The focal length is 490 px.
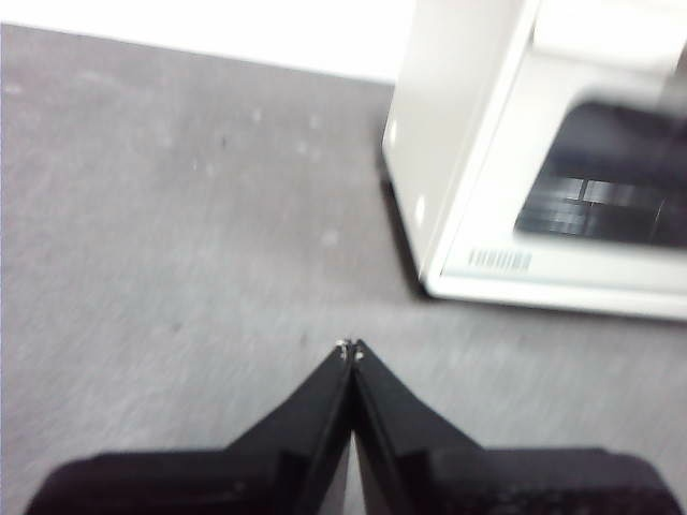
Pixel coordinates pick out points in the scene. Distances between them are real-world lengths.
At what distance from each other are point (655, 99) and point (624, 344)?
0.176m

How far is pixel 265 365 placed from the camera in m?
0.269

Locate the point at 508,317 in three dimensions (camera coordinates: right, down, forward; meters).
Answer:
(0.109, 0.041, 0.341)

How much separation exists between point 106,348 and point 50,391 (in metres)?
0.033

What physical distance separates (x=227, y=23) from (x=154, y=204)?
1.300ft

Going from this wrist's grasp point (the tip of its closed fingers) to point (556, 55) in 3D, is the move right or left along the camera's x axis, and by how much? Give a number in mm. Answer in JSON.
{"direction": "right", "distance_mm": 89}

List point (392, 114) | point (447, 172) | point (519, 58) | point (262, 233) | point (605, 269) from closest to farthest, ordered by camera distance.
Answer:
1. point (519, 58)
2. point (447, 172)
3. point (605, 269)
4. point (262, 233)
5. point (392, 114)

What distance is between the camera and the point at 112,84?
20.82 inches

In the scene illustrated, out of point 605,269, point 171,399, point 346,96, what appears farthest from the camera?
point 346,96

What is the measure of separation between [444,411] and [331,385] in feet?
0.602

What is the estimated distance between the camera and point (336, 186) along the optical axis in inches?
17.46

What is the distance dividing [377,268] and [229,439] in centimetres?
16.7

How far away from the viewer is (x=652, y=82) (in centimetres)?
23.0

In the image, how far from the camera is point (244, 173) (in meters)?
0.432

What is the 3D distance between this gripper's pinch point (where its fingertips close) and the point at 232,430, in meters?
0.136

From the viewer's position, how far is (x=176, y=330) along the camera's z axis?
0.275 meters

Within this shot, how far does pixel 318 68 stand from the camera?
0.702m

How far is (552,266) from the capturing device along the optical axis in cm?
30.6

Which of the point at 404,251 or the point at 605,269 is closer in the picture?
the point at 605,269

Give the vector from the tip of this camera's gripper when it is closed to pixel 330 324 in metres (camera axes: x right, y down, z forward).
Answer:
(-0.014, 0.012, 0.179)

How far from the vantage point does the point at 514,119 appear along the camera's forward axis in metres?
0.234

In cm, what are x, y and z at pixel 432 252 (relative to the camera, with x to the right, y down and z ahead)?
(4.9, -0.3, 29.8)

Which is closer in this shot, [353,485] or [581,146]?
[353,485]

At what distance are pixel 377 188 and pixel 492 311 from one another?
0.171 meters

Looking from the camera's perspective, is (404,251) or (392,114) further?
(392,114)

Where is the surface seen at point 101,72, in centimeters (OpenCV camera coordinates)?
(-28.1, -20.9, 55.0)

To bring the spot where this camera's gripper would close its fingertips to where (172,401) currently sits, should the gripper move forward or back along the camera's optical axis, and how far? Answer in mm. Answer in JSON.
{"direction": "forward", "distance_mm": 117}
